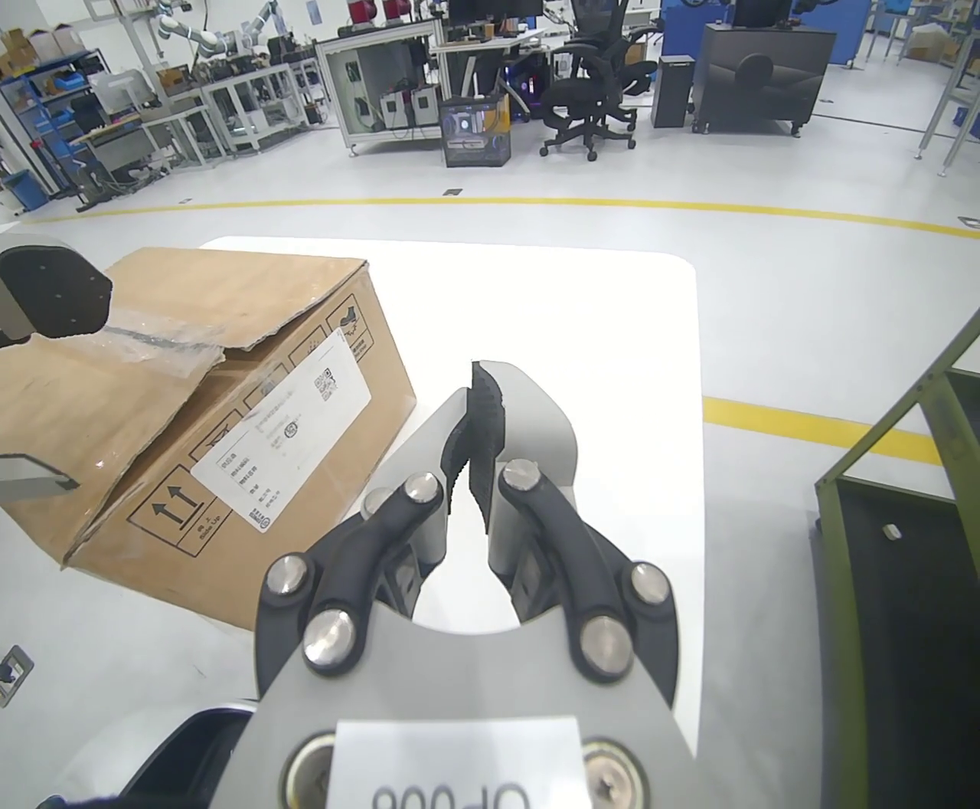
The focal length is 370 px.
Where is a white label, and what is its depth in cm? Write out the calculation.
Pixel: (285, 436)
Opposite edges: (225, 503), (355, 361)
Size in the image = √((355 − 225)² + (503 − 361)²) = 193 px
Real size ≈ 12.7 cm
Depth = focal length × real size ÷ size in the image = 370 × 12.7 ÷ 193 = 24.3 cm
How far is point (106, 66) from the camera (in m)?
3.901
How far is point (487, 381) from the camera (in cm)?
11.1
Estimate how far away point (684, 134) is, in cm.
279.5
